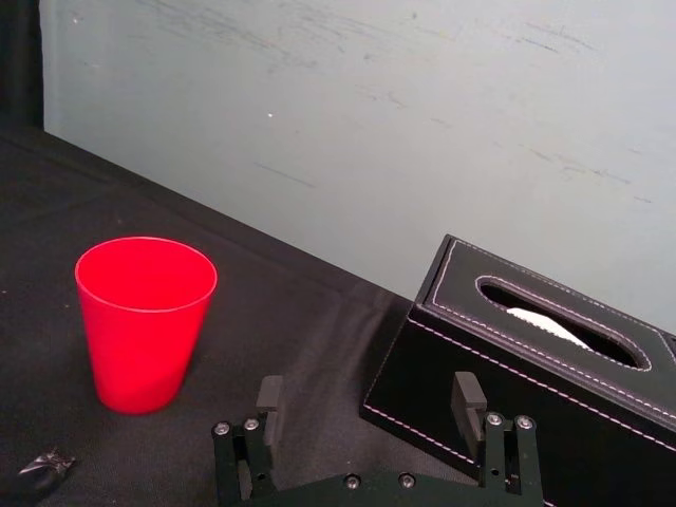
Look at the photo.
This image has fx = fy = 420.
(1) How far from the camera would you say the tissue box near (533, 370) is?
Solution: 219 millimeters
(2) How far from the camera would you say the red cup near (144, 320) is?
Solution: 181 millimeters
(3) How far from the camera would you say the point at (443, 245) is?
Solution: 317 millimeters
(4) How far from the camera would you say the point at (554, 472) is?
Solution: 241 millimeters
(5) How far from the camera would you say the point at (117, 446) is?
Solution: 209 millimeters
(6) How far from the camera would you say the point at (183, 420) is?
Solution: 232 millimeters
